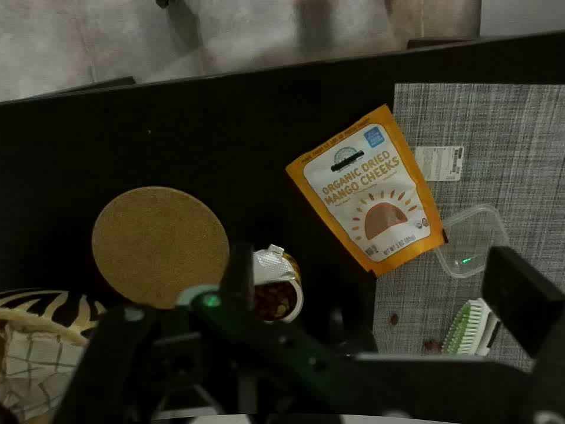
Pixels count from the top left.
- What is the distance between the camera and the brush seen at 472,327?
(A) 0.29 meters
(B) 0.42 meters
(C) 0.60 meters
(D) 0.20 meters
- C
- Would you say the spot at 143,31 or the paper label seen at 440,164 is farther from the camera?
(A) the spot at 143,31
(B) the paper label seen at 440,164
- A
- Where along the depth axis is the spot at 3,124, counting from the camera?
(A) 0.33 meters
(B) 0.53 meters
- B
- Find the distance between the orange mango bag seen at 371,189 and the paper label seen at 440,164.
(A) 0.09 meters
(B) 0.21 meters
(C) 0.14 meters
- A
- Estimate, in the real 3D scene, the distance from the spot at 202,268 to the brush seen at 472,327.
(A) 0.38 meters
(B) 1.43 meters
(C) 0.74 meters
- A
